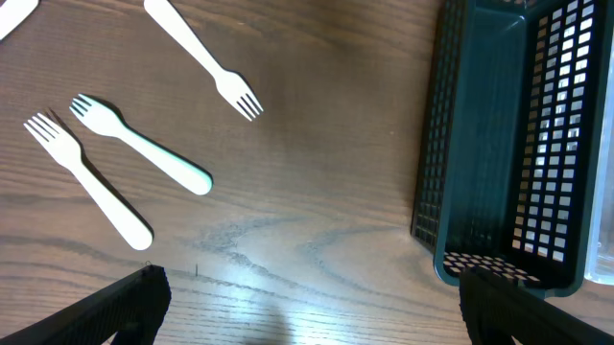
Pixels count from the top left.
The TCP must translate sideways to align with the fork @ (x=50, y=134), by 25.3 cm to the left.
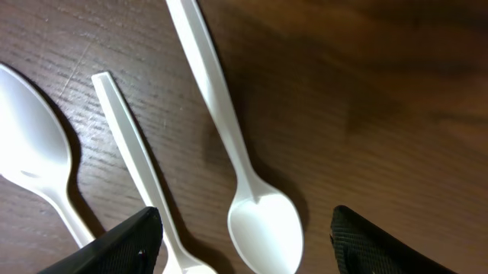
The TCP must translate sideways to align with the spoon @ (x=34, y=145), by 9.6 cm to the left.
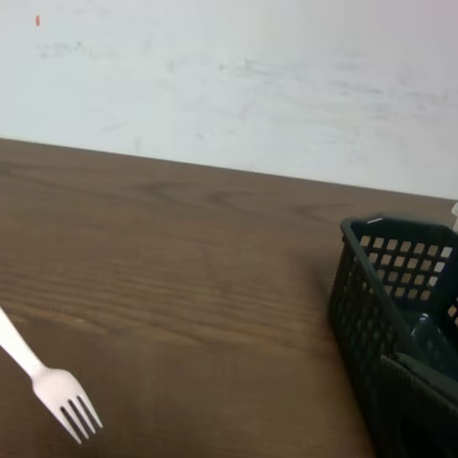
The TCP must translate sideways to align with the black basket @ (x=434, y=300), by 23.2 cm to the right.
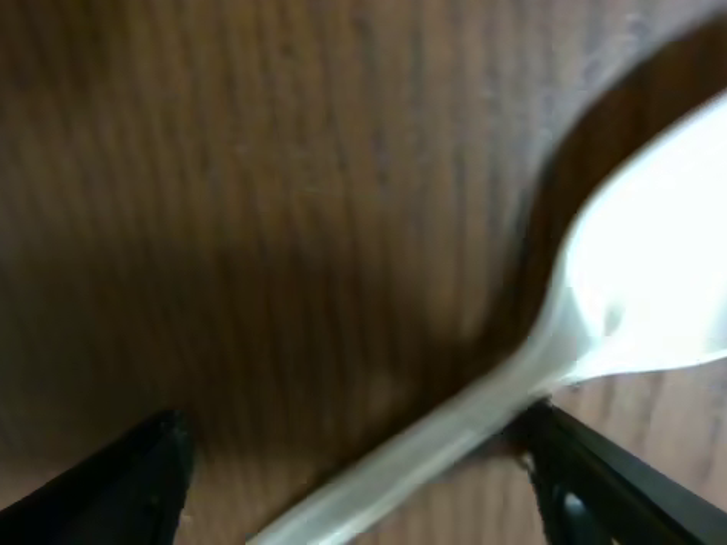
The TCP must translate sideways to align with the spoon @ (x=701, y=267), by 5.5 cm to the right.
